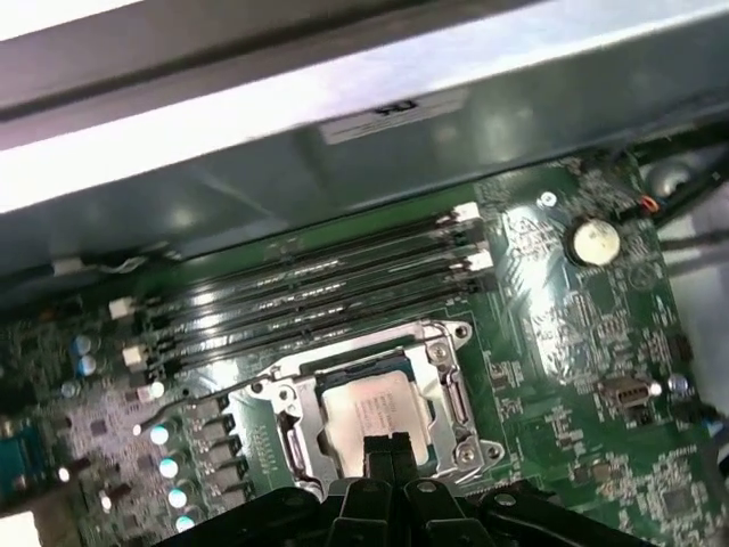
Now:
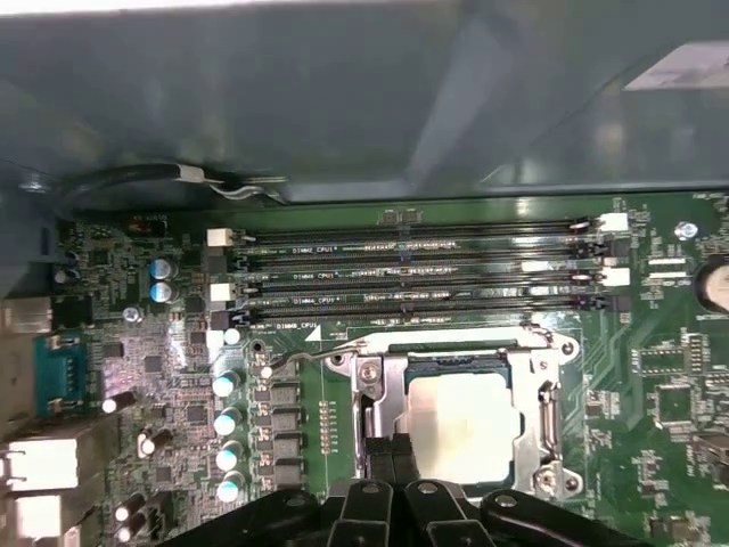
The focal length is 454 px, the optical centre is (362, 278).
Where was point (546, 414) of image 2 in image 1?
[451, 395]
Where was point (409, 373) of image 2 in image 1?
[320, 387]
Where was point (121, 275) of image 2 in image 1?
[53, 356]
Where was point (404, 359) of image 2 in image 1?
[312, 376]
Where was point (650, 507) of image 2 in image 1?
[572, 458]
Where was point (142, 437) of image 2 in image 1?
[102, 494]
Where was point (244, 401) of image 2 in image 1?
[185, 442]
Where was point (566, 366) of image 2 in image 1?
[464, 348]
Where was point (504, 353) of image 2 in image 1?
[402, 350]
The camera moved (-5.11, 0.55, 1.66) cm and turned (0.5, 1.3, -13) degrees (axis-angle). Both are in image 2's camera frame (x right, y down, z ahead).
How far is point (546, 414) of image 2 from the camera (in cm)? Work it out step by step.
Match in image 1: (451, 395)
Lens distortion: small
Corrected for the turn = (451, 395) rotated by (-0.5, -1.3, 13) degrees = (412, 415)
Shift in x = 412 − 546 = -134 px
Pixels from centre = 412 − 362 = 50 px
Depth = (focal length × move right − pixels from centre × move ahead) ÷ shift = (454 × (-5.11) − 50 × 1.66) ÷ (-134) = (-2319.94 − 83) ÷ (-134) = -2402.94 ÷ (-134) = 17.9 cm
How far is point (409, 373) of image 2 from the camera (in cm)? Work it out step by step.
Match in image 1: (320, 387)
Lens distortion: small
Corrected for the turn = (320, 387) rotated by (-0.5, -1.3, 13) degrees = (286, 378)
Shift in x = 286 − 409 = -123 px
Pixels from centre = 286 − 362 = -76 px
Depth = (focal length × move right − pixels from centre × move ahead) ÷ shift = (454 × (-5.11) − (-76) × 1.66) ÷ (-123) = (-2319.94 − (-126.16)) ÷ (-123) = -2193.78 ÷ (-123) = 17.8 cm
